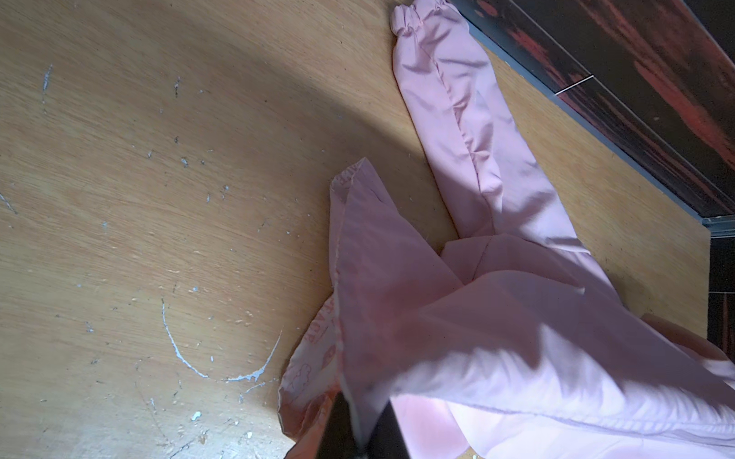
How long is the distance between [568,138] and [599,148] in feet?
0.256

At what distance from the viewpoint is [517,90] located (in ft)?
1.474

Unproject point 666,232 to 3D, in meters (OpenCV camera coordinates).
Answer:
(0.550, 0.005, 0.581)

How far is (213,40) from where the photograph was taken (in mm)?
280

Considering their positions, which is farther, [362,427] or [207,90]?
[207,90]

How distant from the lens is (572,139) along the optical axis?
49.0 centimetres

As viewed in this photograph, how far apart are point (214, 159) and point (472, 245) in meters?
0.273

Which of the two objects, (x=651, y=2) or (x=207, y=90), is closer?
(x=207, y=90)

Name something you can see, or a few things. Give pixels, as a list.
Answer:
- hem (341, 359)

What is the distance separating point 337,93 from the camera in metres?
0.328

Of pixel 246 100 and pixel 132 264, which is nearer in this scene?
pixel 132 264

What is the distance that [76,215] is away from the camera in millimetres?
223

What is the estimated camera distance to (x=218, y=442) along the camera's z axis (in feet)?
0.800

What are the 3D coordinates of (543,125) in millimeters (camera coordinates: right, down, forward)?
(259, -144, 464)

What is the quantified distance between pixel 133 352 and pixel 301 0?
344mm

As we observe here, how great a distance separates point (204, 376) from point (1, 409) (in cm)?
12.0

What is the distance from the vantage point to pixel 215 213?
0.864ft

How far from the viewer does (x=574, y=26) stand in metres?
0.410
